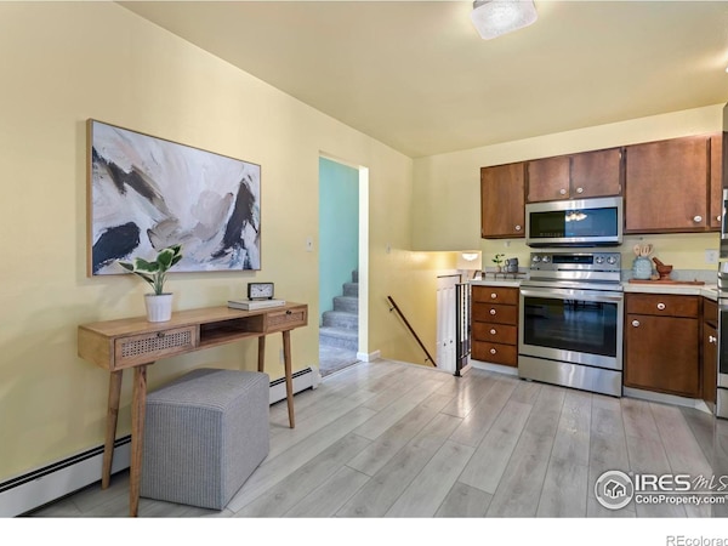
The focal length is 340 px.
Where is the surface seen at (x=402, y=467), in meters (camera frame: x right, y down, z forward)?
(0.20, 1.06, 1.87)

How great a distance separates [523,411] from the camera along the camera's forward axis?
261 centimetres

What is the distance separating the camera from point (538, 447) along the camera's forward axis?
2.11 meters

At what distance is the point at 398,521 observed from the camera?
4.82 feet

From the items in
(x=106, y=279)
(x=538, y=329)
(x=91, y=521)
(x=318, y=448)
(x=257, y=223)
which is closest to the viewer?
(x=91, y=521)

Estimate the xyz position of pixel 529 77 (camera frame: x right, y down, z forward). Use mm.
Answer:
(1182, -1404, 2486)

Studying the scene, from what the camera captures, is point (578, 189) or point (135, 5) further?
point (578, 189)

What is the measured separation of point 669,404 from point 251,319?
325cm

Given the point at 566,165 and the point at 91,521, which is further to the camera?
the point at 566,165

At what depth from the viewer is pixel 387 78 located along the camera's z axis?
250cm

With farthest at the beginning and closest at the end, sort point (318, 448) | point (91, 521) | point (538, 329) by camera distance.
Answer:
point (538, 329) → point (318, 448) → point (91, 521)

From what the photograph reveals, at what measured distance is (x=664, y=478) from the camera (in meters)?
1.83

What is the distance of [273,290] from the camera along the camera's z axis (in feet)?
8.31

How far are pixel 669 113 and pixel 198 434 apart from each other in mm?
4373

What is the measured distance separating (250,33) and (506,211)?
2.88 m

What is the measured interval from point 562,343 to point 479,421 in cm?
126

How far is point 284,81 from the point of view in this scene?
2.56 meters

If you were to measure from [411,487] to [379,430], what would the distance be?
0.60 m

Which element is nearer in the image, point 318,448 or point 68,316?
point 68,316

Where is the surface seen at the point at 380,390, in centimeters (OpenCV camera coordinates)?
(14, 103, 300)

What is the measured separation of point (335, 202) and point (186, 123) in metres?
3.27

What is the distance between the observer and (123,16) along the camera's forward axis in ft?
5.85

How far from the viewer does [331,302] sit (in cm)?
516
